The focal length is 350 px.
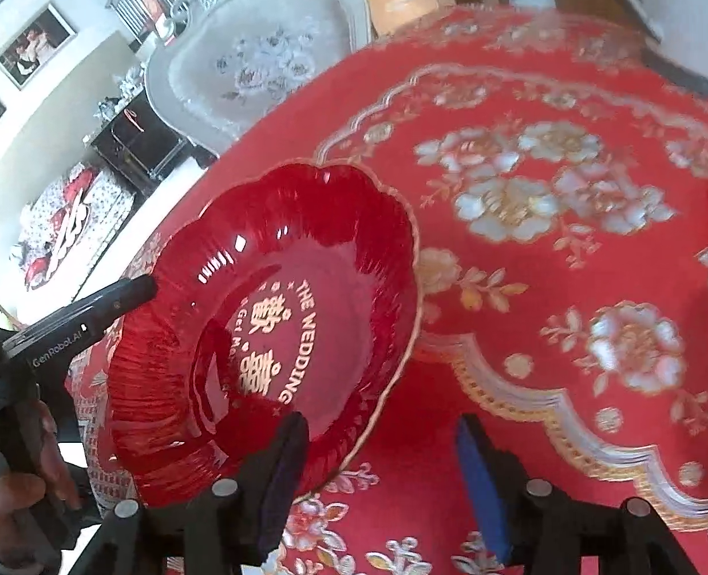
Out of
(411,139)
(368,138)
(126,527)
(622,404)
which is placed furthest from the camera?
(368,138)

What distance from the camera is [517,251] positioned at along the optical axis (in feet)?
0.55

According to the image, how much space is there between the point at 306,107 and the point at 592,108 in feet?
0.98

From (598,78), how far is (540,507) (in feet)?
1.14

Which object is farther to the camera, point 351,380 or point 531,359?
point 351,380

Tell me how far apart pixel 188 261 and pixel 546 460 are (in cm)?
24.1

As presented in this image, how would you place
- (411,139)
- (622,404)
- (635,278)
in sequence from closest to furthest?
(622,404) → (635,278) → (411,139)

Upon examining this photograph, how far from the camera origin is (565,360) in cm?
12.9

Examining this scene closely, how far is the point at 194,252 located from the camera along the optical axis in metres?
0.23

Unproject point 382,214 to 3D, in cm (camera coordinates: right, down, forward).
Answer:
(1.3, -3.5, 16.5)

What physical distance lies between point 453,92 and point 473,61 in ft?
0.26

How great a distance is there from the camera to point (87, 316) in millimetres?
142

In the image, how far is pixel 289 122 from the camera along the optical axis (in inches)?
14.45

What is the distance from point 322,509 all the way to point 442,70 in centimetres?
38.6

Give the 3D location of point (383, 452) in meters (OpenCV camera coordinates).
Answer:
(0.012, 0.072, 0.141)

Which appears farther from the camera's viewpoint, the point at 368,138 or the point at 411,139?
the point at 368,138

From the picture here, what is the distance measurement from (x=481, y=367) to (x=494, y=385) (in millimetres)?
11

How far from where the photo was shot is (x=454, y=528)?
11.1 cm

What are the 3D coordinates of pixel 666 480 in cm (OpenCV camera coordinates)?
(12.4, 7.3, 8.2)

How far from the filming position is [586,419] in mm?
113

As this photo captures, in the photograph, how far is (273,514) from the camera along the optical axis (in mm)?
72

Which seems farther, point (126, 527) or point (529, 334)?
point (529, 334)

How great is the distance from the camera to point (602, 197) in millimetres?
161
